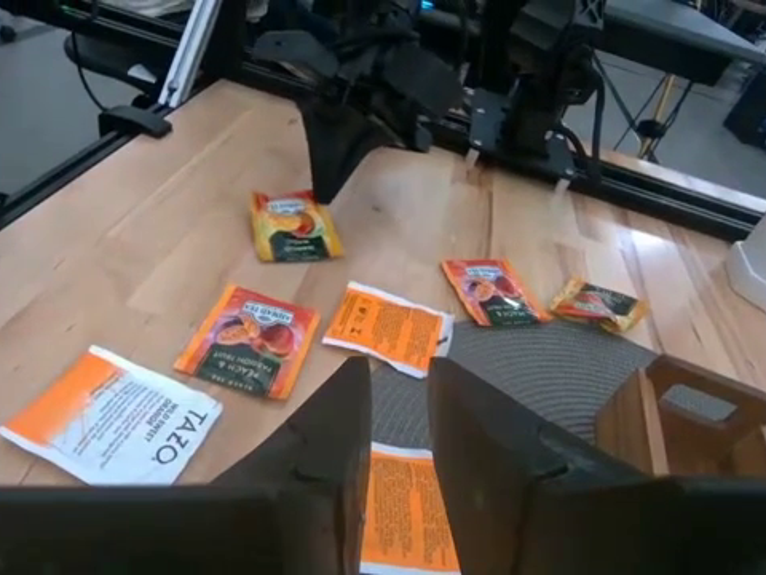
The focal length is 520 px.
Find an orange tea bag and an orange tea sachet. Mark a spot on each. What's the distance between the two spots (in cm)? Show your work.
Orange tea bag: at (243, 353), depth ≈ 30.1 cm
Orange tea sachet: at (292, 226), depth ≈ 40.0 cm
Difference in the image plane ≈ 8.8 cm
Depth difference = 40.0 - 30.1 = 9.9 cm
Total distance = √(difference in the image plane² + depth difference²) = √(8.8² + 9.9²) = 13.2 cm
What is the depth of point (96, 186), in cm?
39.4
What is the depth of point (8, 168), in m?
1.703
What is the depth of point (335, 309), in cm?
35.1
